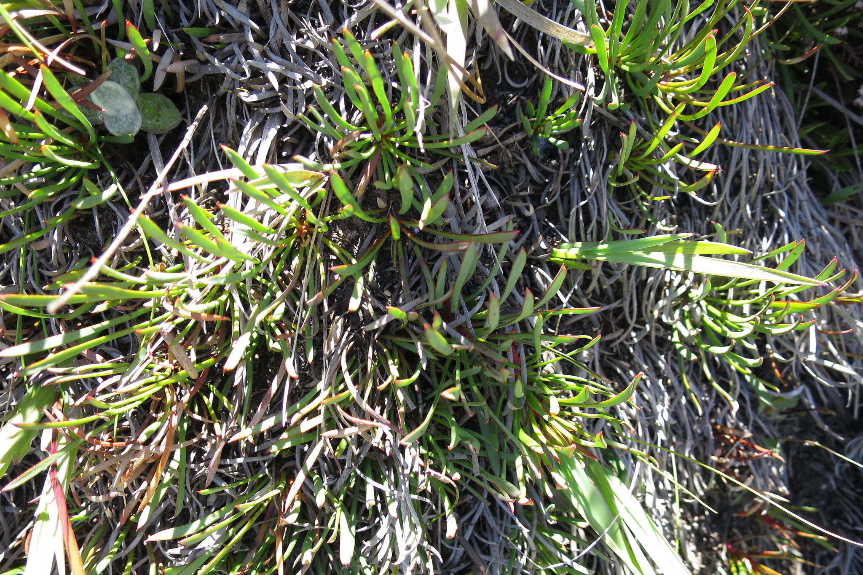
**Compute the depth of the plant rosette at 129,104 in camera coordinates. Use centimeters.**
Roughly 22 cm

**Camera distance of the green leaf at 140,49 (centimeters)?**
Roughly 21 cm

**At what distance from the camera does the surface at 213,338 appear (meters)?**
Roughly 0.23 m

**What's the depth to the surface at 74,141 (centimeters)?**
Roughly 22 cm

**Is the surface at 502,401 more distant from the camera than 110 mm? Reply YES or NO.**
YES

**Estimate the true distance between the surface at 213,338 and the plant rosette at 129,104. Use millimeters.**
Roughly 87 mm

